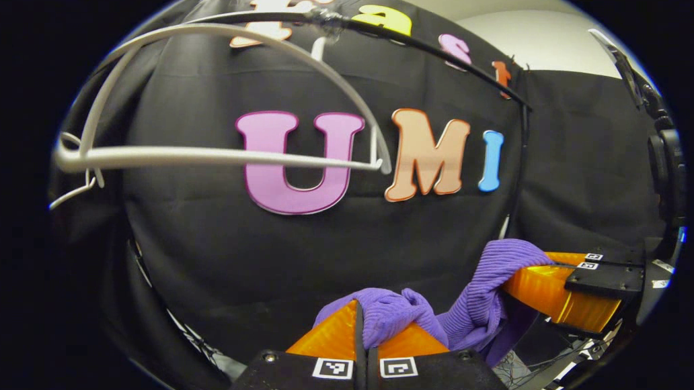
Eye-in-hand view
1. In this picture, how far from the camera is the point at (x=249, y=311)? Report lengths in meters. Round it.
0.47 m
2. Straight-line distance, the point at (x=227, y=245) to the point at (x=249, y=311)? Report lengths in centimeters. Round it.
22 cm
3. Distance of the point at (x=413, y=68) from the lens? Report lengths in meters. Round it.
0.53 m
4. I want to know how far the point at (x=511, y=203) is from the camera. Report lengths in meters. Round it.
0.63 m
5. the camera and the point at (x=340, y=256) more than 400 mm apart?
yes
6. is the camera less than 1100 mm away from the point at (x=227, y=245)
yes
